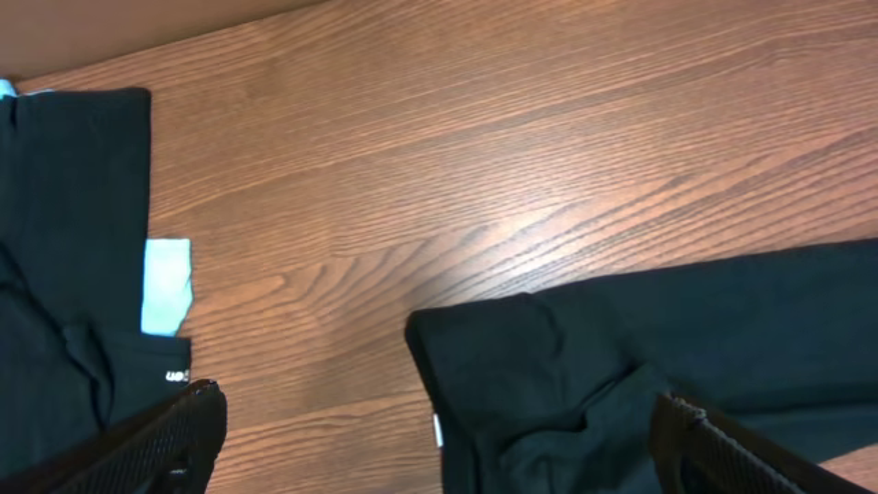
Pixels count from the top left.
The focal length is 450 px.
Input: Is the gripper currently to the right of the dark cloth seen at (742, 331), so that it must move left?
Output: no
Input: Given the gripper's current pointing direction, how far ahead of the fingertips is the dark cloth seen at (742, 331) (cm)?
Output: 23.4 centimeters
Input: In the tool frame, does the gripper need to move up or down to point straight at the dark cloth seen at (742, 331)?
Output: down
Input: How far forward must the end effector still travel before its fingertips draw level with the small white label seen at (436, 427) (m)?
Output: 0.200 meters
